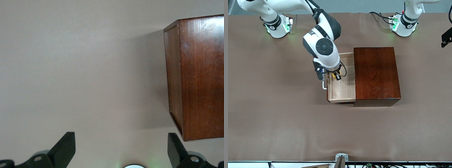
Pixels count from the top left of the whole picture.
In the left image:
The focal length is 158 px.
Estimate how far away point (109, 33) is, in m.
0.614
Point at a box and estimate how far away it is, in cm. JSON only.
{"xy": [215, 73], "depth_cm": 41.9}
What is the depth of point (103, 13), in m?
0.599
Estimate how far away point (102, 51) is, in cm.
62.8
